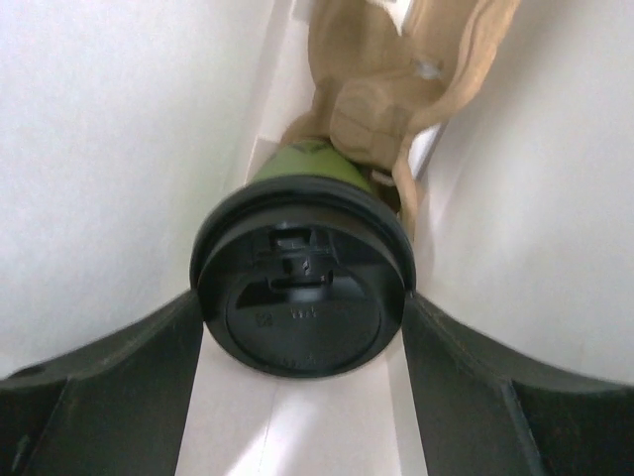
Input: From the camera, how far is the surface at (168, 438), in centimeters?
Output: roughly 9.7 centimeters
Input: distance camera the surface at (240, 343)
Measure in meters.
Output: roughly 0.148 meters
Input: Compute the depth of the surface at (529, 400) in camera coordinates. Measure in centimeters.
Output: roughly 4.9 centimeters
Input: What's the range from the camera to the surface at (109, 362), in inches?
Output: roughly 3.0 inches
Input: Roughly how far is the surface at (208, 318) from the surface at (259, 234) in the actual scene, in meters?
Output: roughly 0.037 meters
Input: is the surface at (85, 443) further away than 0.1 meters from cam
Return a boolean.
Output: false
